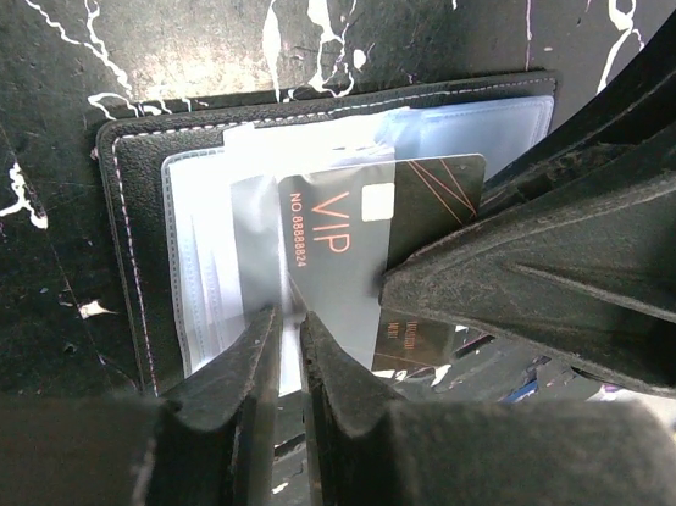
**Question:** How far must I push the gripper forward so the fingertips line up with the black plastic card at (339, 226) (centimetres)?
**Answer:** about 1.0 centimetres

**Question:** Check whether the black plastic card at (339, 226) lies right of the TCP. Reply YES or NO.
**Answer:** YES

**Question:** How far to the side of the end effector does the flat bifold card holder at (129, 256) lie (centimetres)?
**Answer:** left 4.0 centimetres

